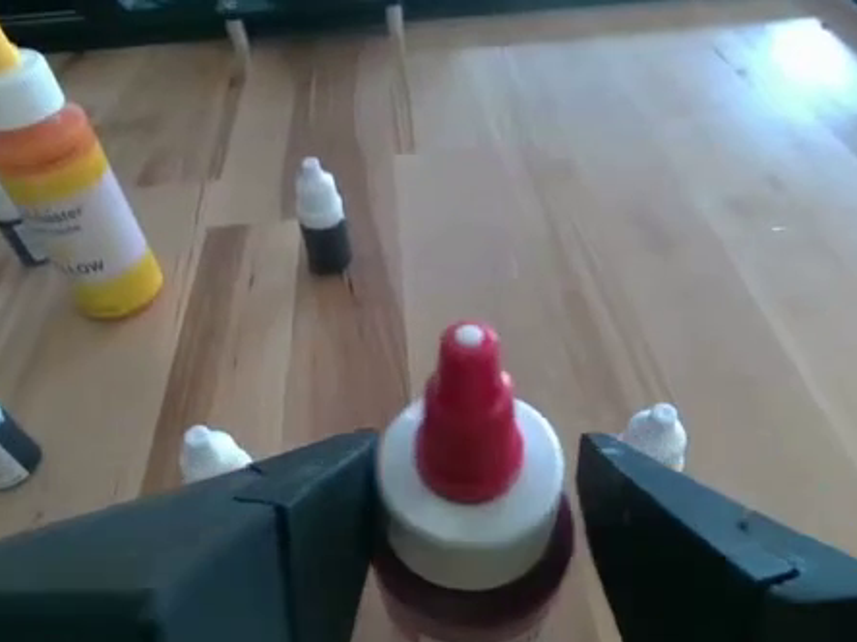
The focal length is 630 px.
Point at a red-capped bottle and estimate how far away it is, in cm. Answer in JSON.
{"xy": [474, 557], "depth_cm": 8.9}
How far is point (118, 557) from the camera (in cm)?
4.8
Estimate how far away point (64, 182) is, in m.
0.209
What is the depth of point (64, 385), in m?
0.232
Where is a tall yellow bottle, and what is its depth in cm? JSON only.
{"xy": [39, 147], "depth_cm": 20.1}
